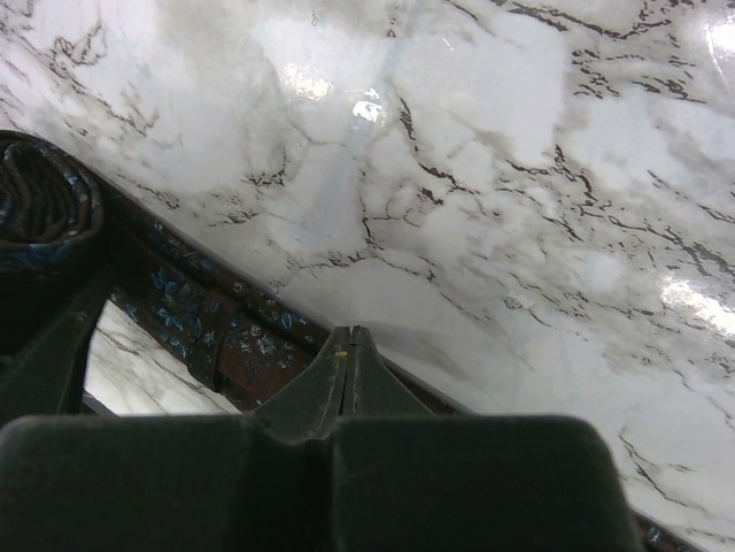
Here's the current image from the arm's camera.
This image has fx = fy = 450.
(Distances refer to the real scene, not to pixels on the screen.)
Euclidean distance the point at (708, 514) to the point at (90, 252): 22 cm
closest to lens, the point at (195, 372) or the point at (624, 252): the point at (624, 252)
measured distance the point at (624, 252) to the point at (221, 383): 15 cm
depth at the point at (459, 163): 12 cm
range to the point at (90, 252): 16 cm
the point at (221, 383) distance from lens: 18 cm
